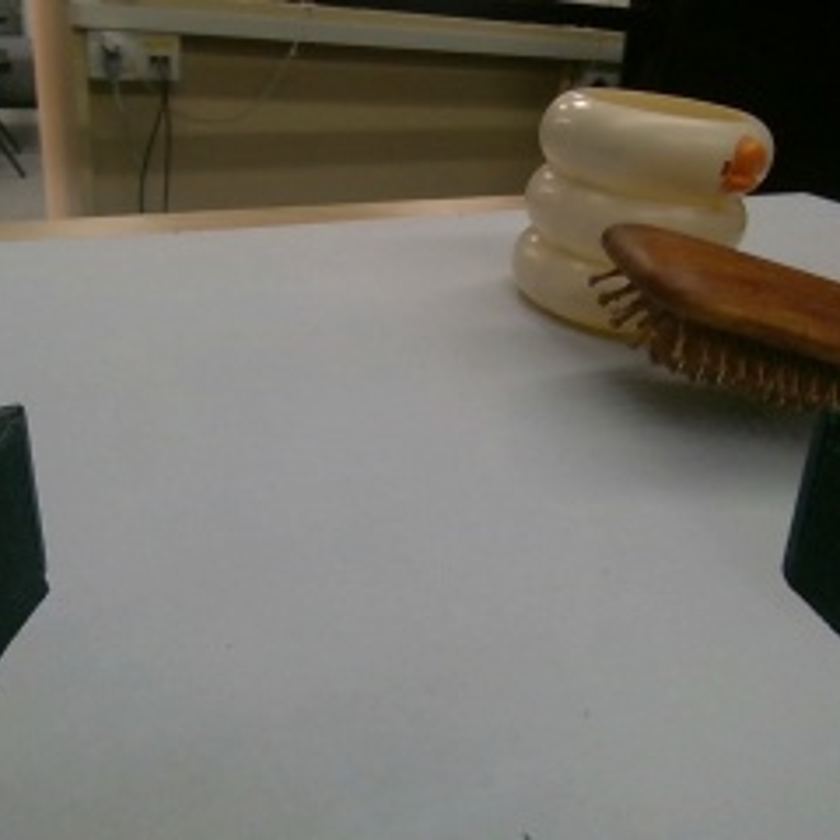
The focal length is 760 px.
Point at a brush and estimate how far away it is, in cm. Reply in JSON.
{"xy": [785, 316], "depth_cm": 25.3}
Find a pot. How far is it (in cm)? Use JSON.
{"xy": [645, 194], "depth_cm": 33.0}
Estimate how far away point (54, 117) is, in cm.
170.5
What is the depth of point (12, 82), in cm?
298.4
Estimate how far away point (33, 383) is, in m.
0.279
